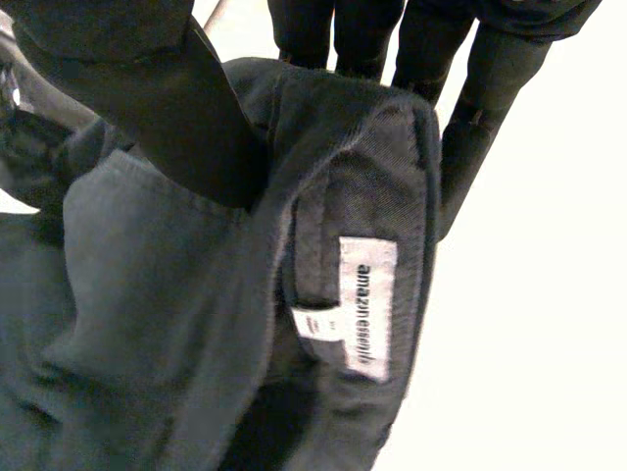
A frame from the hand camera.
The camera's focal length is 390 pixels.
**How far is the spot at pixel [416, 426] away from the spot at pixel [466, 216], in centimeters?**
36 centimeters.

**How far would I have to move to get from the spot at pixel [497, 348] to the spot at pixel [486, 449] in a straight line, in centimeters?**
17 centimeters.

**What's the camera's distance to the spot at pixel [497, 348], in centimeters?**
62 centimeters.

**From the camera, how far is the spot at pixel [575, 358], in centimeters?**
58 centimeters.

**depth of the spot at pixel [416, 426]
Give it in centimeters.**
64 centimeters.

